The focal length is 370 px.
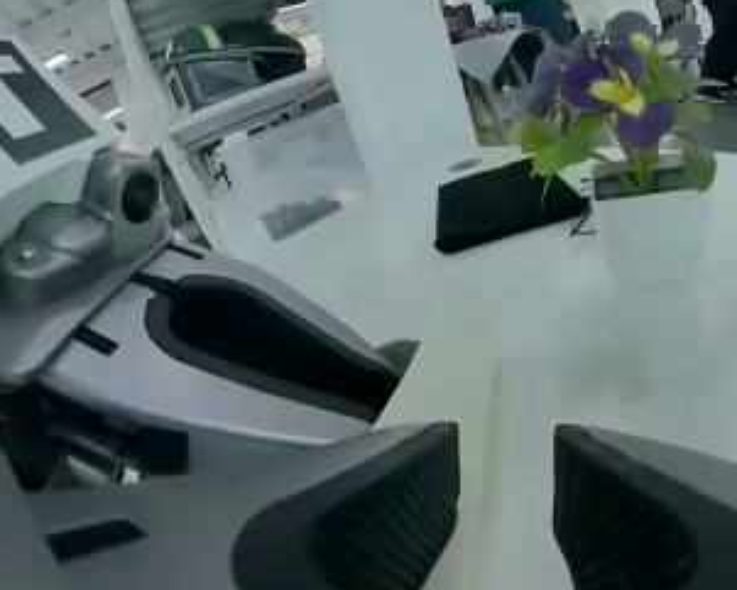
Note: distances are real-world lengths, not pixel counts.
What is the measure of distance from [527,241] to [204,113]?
0.925 metres

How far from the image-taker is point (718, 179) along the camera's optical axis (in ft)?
0.734

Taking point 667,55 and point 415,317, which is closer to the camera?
point 667,55

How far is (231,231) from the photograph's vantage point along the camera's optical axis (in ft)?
3.680

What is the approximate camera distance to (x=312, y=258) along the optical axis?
484mm

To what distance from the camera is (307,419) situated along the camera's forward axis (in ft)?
0.365

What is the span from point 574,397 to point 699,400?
58 millimetres

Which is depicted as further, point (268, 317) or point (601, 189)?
point (601, 189)

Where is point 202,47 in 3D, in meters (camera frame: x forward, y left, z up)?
(0.875, 0.473, 0.606)

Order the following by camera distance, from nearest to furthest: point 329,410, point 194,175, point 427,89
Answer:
point 329,410
point 427,89
point 194,175

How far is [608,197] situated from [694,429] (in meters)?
0.126

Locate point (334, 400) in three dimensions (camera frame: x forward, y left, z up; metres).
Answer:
(0.123, 0.012, -0.033)

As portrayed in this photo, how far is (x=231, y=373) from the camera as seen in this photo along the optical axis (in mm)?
115

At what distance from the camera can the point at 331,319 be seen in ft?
0.528

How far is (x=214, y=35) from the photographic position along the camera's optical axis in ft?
2.903

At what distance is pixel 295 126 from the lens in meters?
1.137

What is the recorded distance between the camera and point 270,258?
56.9cm

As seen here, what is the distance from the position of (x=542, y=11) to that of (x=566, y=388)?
2.038 m

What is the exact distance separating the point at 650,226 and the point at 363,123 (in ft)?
2.827

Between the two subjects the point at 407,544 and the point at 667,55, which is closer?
the point at 407,544

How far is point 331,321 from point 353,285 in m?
0.206

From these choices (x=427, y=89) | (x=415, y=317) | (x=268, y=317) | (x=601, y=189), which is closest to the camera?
(x=268, y=317)

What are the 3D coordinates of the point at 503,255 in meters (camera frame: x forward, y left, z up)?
(0.287, -0.108, 0.031)
